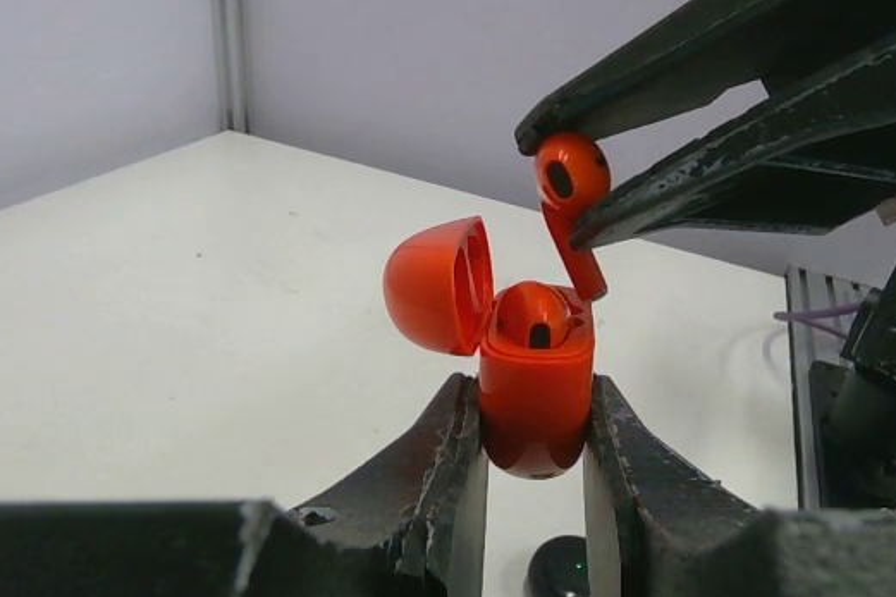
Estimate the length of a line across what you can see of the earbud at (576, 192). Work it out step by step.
True span ≈ 3.3 cm
Opposite edges: (565, 132), (595, 298)
Span in pixels = √((595 - 565)² + (298 - 132)²) = 169 px
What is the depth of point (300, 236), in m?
0.639
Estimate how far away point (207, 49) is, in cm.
80.6
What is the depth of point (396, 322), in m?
0.122
